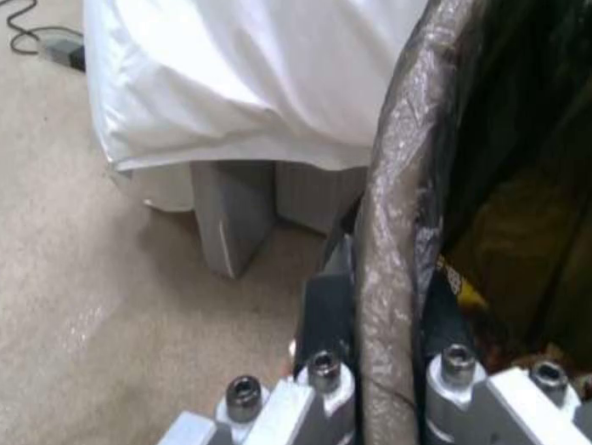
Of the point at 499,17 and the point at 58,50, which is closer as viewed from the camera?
the point at 499,17

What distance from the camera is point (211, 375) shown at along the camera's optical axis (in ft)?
1.790

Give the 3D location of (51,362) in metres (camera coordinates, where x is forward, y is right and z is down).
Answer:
(0.559, -0.318, 0.137)

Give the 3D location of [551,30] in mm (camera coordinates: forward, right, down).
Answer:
(168, 108, -61)

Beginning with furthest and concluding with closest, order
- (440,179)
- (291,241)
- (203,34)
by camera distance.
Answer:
1. (291,241)
2. (203,34)
3. (440,179)

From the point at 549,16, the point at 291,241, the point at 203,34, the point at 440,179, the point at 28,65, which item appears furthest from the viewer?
the point at 28,65

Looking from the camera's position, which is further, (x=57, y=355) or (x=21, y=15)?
(x=21, y=15)

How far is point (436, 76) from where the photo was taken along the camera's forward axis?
12.0cm

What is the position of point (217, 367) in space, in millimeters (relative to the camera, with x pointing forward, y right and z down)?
(553, -103, 145)

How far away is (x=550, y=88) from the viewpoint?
179 millimetres

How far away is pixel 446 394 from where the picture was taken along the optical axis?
90 mm

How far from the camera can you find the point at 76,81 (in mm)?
1044

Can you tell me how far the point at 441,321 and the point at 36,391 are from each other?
1.882 ft

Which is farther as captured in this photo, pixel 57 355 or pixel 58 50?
pixel 58 50

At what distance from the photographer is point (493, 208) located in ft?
0.685

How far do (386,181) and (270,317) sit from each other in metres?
0.504

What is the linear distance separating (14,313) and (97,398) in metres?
0.181

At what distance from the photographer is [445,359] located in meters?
0.092

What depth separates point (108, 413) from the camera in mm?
516

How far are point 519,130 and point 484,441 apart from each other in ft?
0.464

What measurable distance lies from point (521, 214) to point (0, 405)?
1.941 feet

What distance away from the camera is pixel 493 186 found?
201 millimetres

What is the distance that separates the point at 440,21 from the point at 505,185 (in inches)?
4.08
